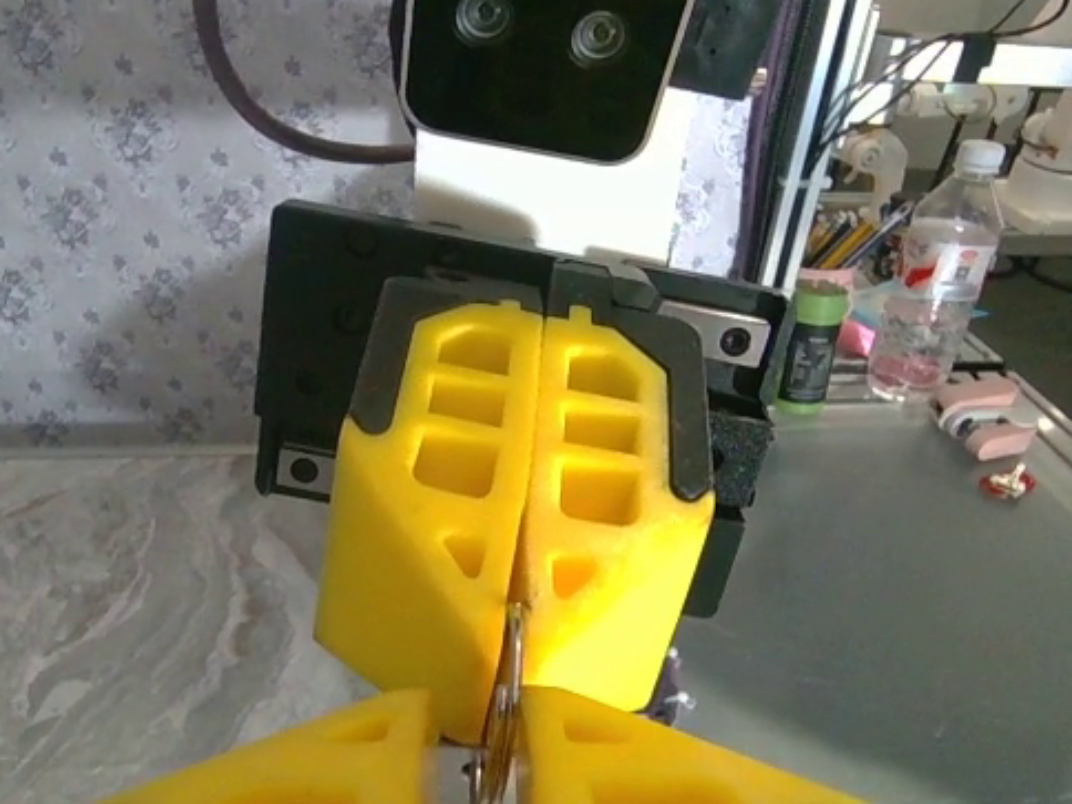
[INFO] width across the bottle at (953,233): 66 millimetres.
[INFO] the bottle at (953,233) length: 227 millimetres.
